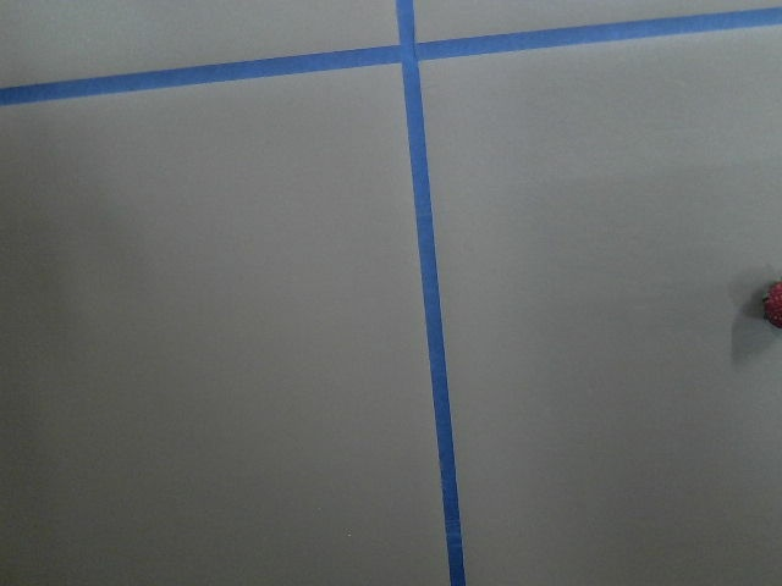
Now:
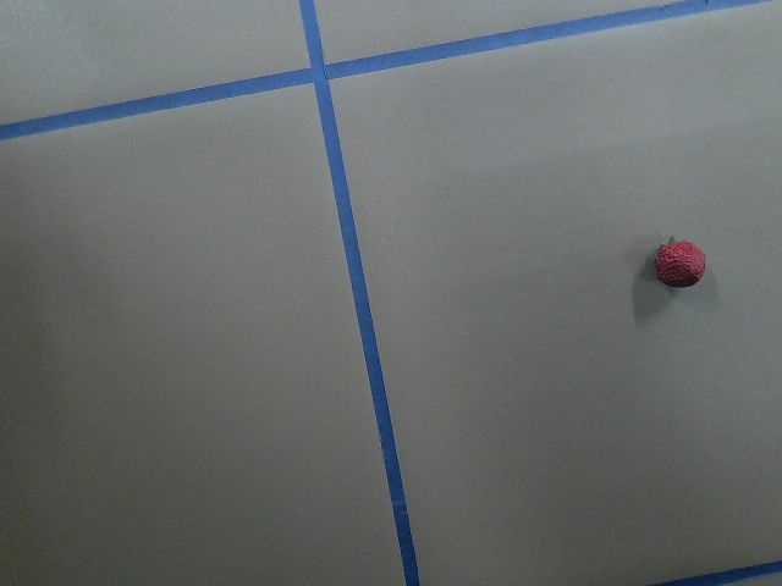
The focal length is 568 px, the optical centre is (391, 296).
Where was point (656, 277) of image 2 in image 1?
[762, 316]
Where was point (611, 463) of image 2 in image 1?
[686, 510]
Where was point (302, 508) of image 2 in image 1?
[348, 533]
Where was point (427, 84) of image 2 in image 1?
[531, 76]
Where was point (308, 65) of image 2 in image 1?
[397, 42]
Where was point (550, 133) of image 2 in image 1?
[664, 144]
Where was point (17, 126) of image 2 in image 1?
[55, 85]
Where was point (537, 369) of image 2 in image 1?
[619, 405]
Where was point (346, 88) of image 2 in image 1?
[438, 72]
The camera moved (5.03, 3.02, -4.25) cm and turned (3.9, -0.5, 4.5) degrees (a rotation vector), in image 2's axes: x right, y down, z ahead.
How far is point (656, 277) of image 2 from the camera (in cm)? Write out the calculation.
Match in image 1: (762, 316)
Lens distortion: small
Corrected for the turn = (762, 316) rotated by (-3.9, 0.5, -4.5) degrees = (772, 325)
Disparity in x = 772 - 656 = 116 px
Pixels from centre = 772 - 391 = 381 px
Depth = (focal length * move right - pixels from centre * move ahead) / disparity = (568 * 5.03 - 381 * (-4.25)) / 116 = (2857.04 - (-1619.25)) / 116 = 4476.29 / 116 = 38.6 cm
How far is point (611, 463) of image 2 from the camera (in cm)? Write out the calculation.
Match in image 1: (686, 510)
Lens distortion: small
Corrected for the turn = (686, 510) rotated by (-3.9, 0.5, -4.5) degrees = (718, 531)
Disparity in x = 718 - 611 = 107 px
Pixels from centre = 718 - 391 = 327 px
Depth = (focal length * move right - pixels from centre * move ahead) / disparity = (568 * 5.03 - 327 * (-4.25)) / 107 = (2857.04 - (-1389.75)) / 107 = 4246.79 / 107 = 39.7 cm
